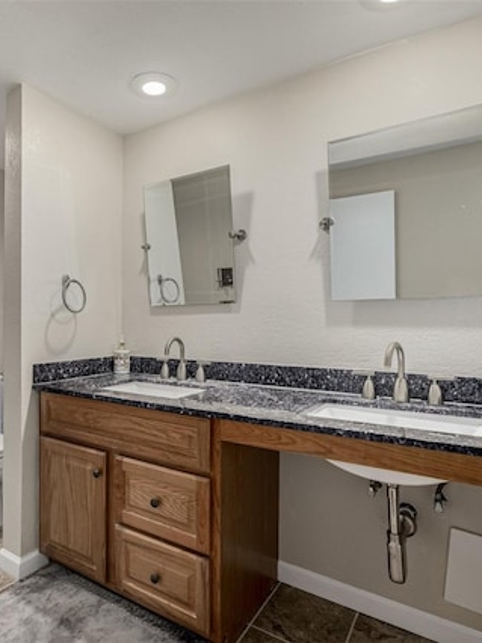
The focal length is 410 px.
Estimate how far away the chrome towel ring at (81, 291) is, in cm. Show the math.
Edge pixels: (74, 278), (74, 314)
Actual size: about 19.3 cm
Size in the image = 314 - 278 = 36 px
Distance = focal length * actual size / size in the image = 410 * 19.3 / 36 = 219.8 cm
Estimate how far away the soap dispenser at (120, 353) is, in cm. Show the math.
Edge pixels: (122, 337), (122, 375)
Actual size: about 22.1 cm
Size in the image = 375 - 337 = 38 px
Distance = focal length * actual size / size in the image = 410 * 22.1 / 38 = 238.4 cm
